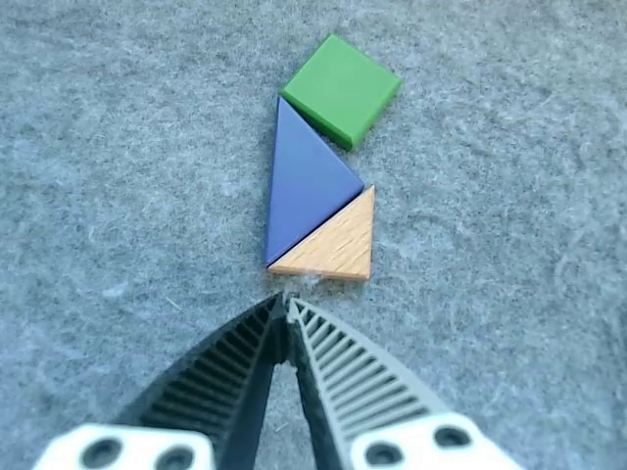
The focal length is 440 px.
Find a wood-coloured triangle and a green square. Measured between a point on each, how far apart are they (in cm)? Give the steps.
Wood-coloured triangle: pixel (335, 249), depth ≈ 15.3 cm
Green square: pixel (341, 88), depth ≈ 16.9 cm
Offset across the image ≈ 6.0 cm
Depth offset = 16.9 - 15.3 = 1.6 cm
Distance = √(offset across the image² + depth offset²) = √(6.0² + 1.6²) = 6.2 cm
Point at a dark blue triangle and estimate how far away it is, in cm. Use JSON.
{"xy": [304, 191], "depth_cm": 15.4}
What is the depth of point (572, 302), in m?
0.164
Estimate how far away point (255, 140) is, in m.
0.168
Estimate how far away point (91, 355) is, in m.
0.145
